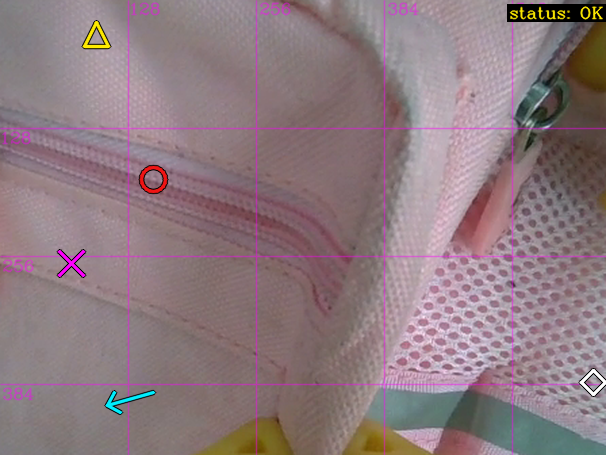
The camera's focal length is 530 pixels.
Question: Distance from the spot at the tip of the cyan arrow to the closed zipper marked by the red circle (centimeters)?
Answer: Just about 5.0cm.

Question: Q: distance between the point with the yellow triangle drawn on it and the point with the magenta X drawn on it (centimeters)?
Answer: Around 4.5cm, point to point.

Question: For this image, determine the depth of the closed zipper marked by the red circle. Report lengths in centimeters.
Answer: Around 9.9cm.

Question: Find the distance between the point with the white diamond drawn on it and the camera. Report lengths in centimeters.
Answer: Close to 12.0cm.

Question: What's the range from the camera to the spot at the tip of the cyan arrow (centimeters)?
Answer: Roughly 11.0cm from the viewpoint.

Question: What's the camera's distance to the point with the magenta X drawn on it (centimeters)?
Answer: I'd say 10.8cm.

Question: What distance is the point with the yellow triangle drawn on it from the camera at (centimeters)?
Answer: 9.1cm, roughly.

